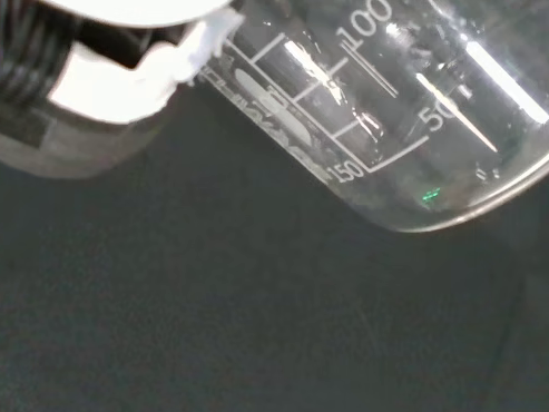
pixel 41,319 distance from viewpoint:
24.5 cm
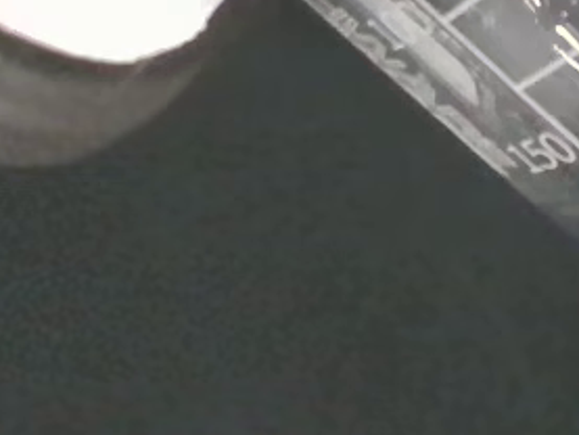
pixel 314,327 distance from viewpoint:
28.6 cm
